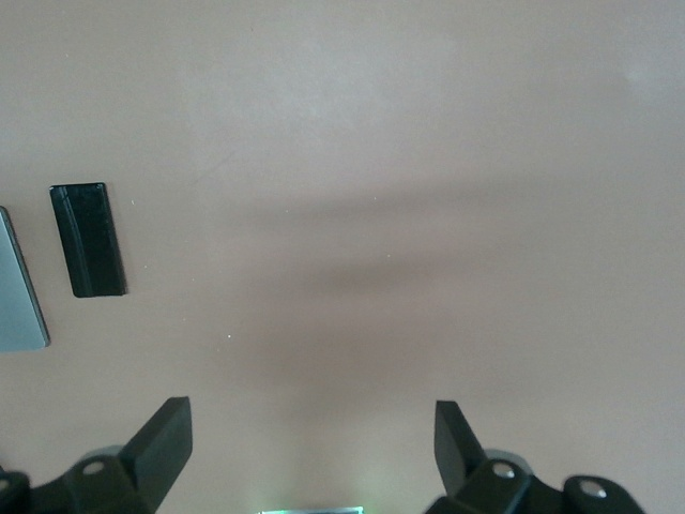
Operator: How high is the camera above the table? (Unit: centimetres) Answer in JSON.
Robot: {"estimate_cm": 54.7}
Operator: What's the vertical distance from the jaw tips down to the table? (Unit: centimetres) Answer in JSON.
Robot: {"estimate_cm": 40.6}
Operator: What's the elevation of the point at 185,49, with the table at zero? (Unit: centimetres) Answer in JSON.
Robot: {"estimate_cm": 0.0}
